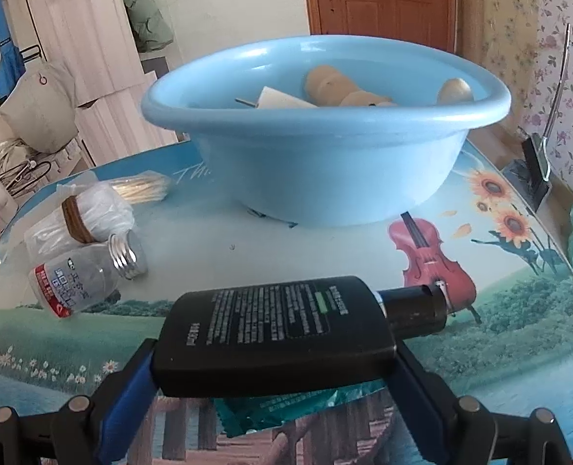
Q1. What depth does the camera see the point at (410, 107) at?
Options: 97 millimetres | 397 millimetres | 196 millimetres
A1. 97 millimetres

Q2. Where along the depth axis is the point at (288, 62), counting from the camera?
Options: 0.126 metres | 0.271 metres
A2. 0.271 metres

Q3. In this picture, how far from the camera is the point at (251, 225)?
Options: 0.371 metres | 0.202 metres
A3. 0.202 metres

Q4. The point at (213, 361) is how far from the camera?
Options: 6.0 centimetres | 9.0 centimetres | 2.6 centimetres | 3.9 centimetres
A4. 9.0 centimetres

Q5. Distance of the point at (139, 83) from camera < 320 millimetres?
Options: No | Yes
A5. No

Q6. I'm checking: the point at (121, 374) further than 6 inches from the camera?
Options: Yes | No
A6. No

